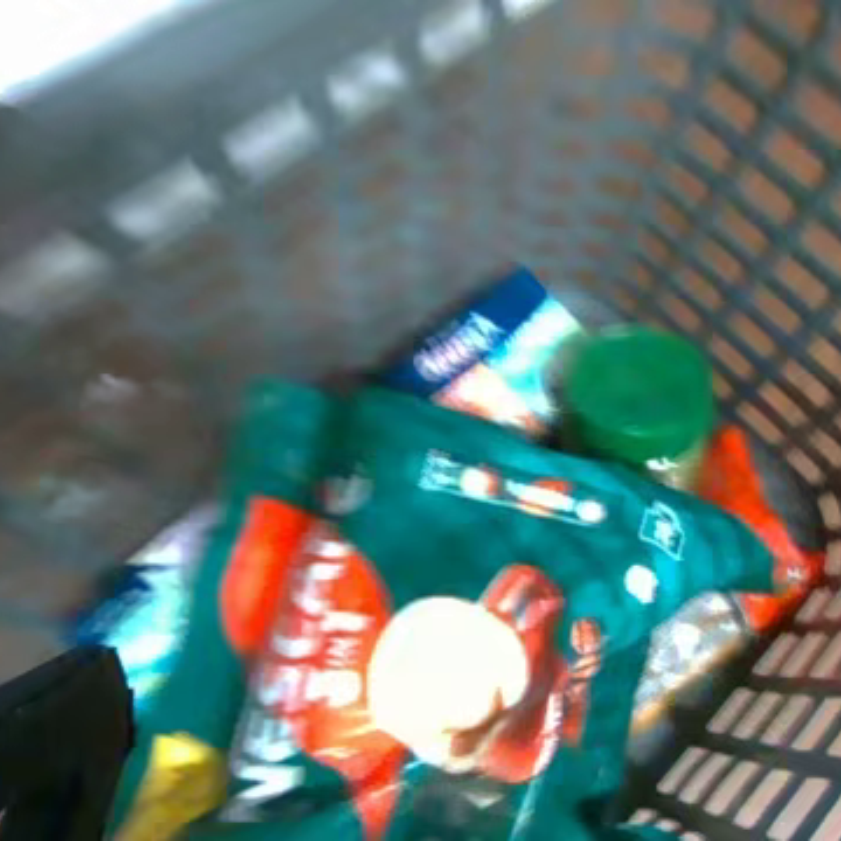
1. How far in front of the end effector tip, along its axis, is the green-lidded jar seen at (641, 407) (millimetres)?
228 millimetres
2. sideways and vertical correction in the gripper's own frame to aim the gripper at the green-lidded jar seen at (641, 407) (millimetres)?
right 64 millimetres, down 68 millimetres
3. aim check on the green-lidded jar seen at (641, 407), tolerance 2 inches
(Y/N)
N
